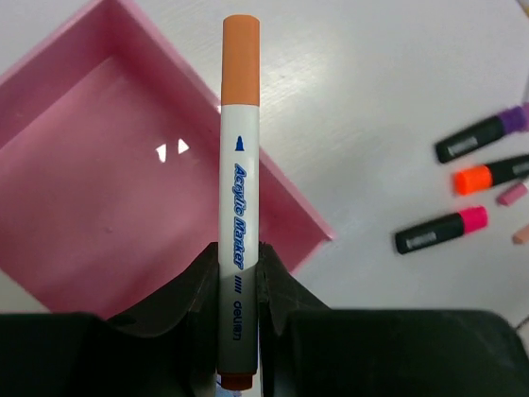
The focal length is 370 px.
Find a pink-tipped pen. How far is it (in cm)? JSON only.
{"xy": [519, 190], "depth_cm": 40.4}
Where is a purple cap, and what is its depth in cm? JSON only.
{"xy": [514, 119], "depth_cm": 38.3}
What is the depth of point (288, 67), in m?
0.324
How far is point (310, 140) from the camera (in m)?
0.338
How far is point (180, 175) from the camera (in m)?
0.233
